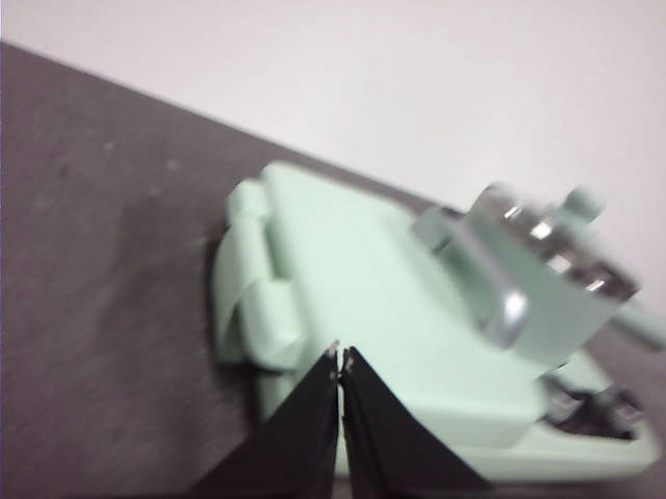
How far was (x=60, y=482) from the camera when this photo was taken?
0.213 metres

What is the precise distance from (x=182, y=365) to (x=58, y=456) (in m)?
0.087

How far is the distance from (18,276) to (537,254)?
0.363 m

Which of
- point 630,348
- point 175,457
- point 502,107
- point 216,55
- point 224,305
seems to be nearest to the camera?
point 175,457

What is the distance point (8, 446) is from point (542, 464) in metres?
0.314

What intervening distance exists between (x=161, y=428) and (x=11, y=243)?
0.168 meters

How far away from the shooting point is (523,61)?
30.56 inches

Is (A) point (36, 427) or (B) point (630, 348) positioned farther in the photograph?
(B) point (630, 348)

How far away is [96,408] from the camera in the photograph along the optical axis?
25.0cm

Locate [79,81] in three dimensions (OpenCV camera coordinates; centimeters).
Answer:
(-32.3, -20.8, 58.6)

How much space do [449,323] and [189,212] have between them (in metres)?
0.270

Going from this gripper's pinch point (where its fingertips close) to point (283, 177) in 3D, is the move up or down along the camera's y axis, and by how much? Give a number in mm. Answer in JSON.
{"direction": "up", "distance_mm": 92}

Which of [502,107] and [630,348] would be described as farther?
[502,107]

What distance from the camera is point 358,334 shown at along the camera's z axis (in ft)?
0.874

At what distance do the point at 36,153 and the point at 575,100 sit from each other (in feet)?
2.713

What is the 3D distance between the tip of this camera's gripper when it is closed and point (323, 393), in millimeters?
28

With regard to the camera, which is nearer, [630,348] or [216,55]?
[216,55]

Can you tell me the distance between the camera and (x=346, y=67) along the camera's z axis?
709mm

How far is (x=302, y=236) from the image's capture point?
1.089ft

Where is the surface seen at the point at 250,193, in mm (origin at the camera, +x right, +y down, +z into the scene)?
(-71, -44, 372)

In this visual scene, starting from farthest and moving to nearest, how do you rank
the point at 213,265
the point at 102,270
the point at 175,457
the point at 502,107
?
1. the point at 502,107
2. the point at 213,265
3. the point at 102,270
4. the point at 175,457

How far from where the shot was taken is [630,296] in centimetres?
39.6

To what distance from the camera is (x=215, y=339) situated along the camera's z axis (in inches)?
13.01

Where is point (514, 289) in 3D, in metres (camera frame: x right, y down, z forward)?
(0.118, 0.027, 0.322)

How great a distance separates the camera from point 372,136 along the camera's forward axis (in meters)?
0.786

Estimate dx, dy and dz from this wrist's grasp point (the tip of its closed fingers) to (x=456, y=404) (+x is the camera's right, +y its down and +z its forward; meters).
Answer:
(0.063, 0.056, 0.138)

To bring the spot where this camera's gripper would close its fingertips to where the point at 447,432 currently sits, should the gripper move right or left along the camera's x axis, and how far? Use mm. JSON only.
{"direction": "right", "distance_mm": 60}
